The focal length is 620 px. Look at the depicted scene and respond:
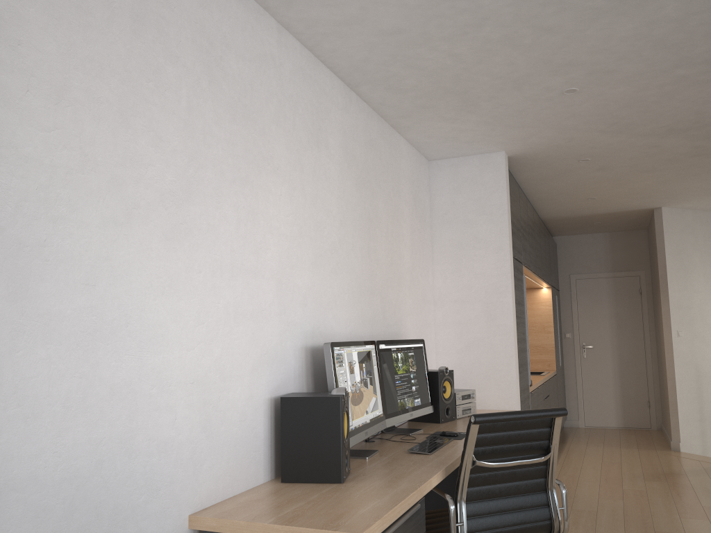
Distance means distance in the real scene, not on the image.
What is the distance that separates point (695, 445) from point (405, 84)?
5.63 m

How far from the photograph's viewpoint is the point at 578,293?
8.73 meters

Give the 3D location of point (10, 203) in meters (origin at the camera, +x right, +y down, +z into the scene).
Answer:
(-0.81, -0.15, 1.45)

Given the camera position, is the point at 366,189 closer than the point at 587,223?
Yes

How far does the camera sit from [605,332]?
28.0 ft

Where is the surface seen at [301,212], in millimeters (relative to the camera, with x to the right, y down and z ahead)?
(-247, -247, 2826)

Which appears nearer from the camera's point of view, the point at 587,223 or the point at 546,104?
the point at 546,104

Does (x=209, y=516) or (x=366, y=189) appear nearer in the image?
(x=209, y=516)

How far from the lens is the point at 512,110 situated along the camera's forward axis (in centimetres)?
387

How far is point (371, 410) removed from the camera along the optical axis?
10.00 feet

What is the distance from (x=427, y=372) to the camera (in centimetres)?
391

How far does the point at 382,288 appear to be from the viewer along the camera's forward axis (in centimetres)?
376

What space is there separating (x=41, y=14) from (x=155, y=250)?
2.31 feet

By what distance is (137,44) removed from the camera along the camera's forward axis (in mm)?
1882

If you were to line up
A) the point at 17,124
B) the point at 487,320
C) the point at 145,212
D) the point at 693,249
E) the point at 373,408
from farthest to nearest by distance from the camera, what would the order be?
1. the point at 693,249
2. the point at 487,320
3. the point at 373,408
4. the point at 145,212
5. the point at 17,124

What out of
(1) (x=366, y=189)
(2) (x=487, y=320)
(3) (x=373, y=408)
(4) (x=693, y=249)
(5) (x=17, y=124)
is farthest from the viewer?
(4) (x=693, y=249)

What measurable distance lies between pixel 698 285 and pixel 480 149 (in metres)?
3.98

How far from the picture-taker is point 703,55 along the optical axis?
3.16 metres

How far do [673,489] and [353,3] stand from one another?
4.67m

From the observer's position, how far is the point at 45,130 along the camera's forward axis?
1552 mm

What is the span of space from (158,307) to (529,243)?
456 cm

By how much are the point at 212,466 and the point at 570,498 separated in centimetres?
372

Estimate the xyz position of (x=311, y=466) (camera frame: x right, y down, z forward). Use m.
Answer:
(-0.17, 0.77, 2.36)
